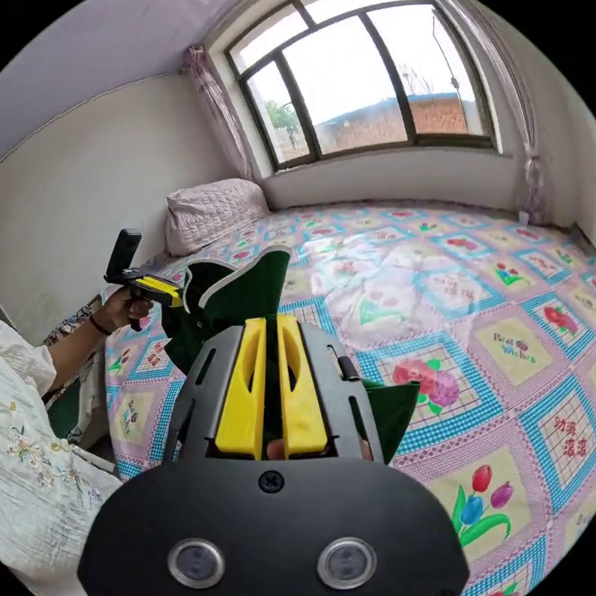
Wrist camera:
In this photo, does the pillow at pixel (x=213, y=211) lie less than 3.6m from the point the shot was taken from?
Yes
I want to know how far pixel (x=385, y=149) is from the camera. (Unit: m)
1.46m
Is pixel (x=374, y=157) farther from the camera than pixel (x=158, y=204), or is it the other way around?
Pixel (x=158, y=204)
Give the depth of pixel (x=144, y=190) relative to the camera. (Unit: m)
1.96m
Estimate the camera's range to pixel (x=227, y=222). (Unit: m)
2.20m
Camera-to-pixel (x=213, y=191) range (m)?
2.09m
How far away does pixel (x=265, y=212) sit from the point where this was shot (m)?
2.48m
